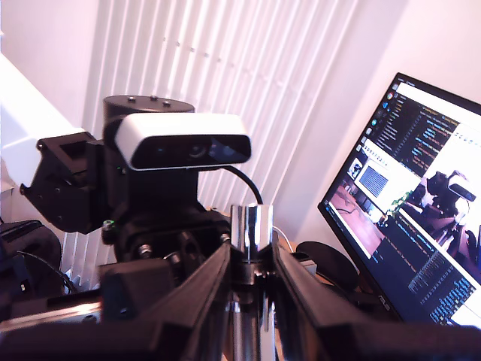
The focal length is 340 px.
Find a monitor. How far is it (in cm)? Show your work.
Location: (400, 204)
Endpoints: (399, 73), (399, 317)
Apparent size = 317 - 73 = 244 px
Actual size ~ 48.2 cm
Depth = focal length * actual size / apparent size = 340 * 48.2 / 244 = 67.2 cm
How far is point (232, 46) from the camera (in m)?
0.783
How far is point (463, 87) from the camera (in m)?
0.714
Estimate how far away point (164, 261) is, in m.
0.168
